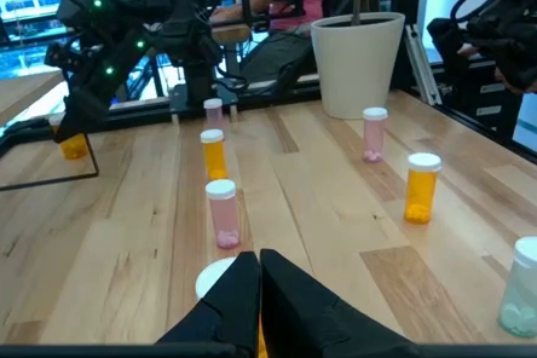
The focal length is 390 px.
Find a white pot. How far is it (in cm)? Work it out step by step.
Location: (356, 50)
Edge pixels: (358, 26), (358, 117)
Size in pixels = 117 - 26 = 91 px
Physical size ~ 13.6 cm
Distance from the camera = focal length * physical size / size in pixels = 390 * 13.6 / 91 = 58.3 cm
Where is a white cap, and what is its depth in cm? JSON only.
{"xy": [423, 161], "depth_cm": 33.8}
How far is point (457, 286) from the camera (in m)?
0.290
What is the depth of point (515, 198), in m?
0.375
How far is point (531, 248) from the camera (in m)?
0.227
